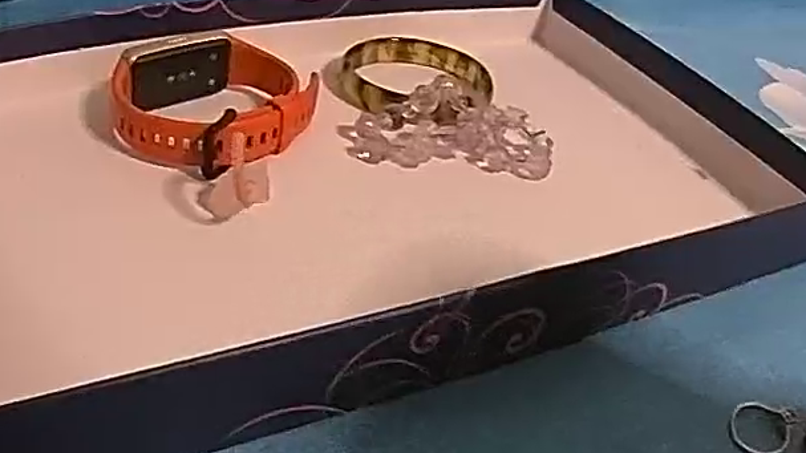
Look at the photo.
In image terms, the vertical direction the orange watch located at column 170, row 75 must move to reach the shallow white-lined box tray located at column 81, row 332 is down.
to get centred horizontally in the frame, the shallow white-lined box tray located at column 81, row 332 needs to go right.
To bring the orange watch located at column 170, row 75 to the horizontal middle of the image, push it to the right.
